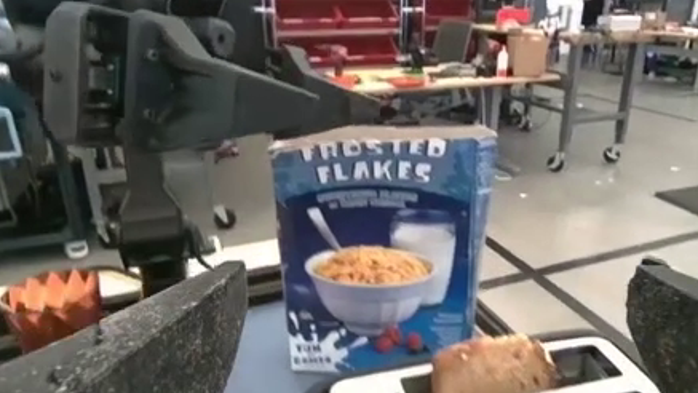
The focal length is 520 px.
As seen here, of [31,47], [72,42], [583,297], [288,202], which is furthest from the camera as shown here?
[583,297]

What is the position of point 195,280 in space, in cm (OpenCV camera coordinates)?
(-2.7, 1.5, 9.4)

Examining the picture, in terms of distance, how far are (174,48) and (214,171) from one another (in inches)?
138.94

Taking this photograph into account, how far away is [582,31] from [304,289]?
3.44 m

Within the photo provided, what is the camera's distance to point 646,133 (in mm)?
4366

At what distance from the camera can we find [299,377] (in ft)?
1.88

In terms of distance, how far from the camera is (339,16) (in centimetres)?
387.5

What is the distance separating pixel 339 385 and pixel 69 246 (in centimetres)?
270.6

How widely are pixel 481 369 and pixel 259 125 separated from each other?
0.19 metres

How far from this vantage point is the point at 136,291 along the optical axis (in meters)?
0.65

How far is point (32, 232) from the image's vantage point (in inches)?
102.40

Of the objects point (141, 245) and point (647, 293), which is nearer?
point (647, 293)

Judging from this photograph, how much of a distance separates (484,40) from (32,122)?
282.5 cm

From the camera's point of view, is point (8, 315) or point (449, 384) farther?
point (8, 315)

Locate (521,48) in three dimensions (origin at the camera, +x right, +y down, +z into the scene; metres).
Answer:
(1.153, -0.985, 3.352)

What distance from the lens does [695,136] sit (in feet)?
13.85

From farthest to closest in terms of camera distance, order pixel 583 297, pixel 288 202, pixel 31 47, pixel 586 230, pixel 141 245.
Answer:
pixel 586 230 → pixel 583 297 → pixel 141 245 → pixel 288 202 → pixel 31 47

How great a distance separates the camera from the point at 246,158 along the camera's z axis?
12.829ft

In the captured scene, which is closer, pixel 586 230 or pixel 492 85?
pixel 586 230

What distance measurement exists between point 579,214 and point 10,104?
2902mm

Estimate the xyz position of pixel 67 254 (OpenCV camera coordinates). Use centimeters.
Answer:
(-137.8, 28.6, 261.6)

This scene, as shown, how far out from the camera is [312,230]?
505 mm

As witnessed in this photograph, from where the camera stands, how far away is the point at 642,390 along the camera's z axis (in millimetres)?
286
